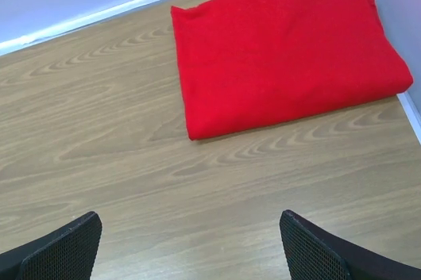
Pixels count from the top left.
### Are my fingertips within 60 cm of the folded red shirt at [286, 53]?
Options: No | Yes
Yes

